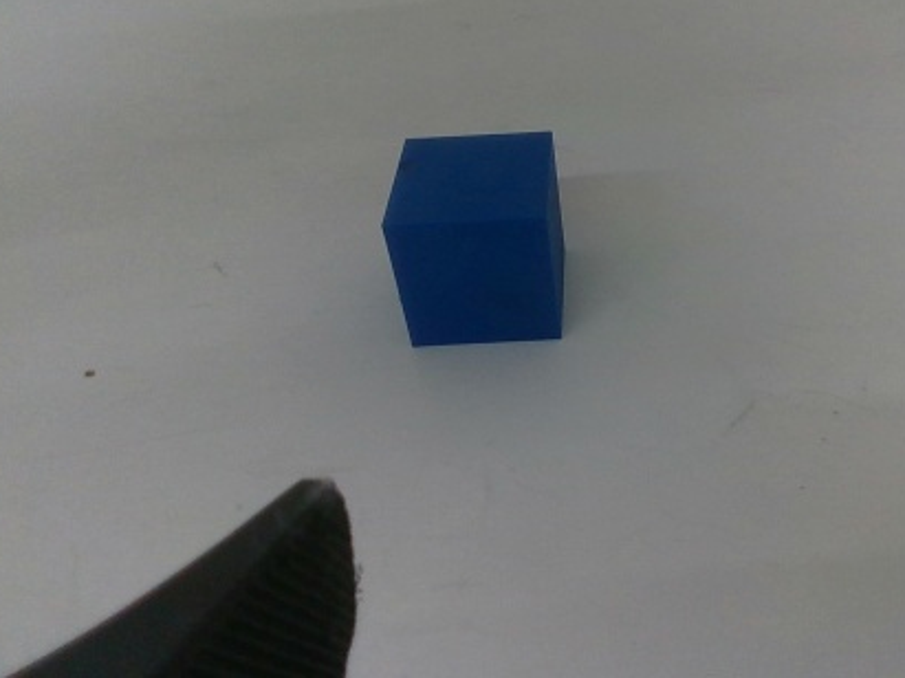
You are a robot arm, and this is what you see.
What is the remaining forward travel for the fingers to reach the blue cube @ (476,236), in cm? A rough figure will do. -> 19 centimetres
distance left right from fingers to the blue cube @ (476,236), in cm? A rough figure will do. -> left: 4 centimetres
